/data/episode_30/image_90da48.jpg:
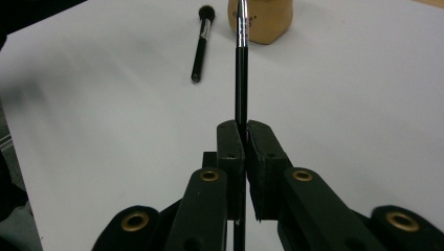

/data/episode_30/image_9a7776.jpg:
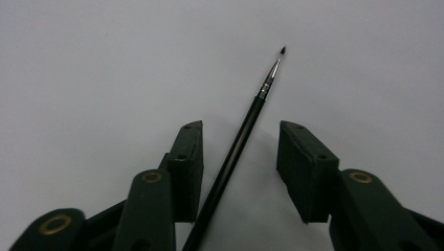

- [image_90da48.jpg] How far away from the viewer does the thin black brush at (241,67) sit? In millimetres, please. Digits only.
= 86
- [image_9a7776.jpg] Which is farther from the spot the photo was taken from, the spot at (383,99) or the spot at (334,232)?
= spot at (383,99)
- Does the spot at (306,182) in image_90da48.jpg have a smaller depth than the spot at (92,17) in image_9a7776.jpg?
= Yes
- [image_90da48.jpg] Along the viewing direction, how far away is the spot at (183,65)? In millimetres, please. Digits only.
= 297
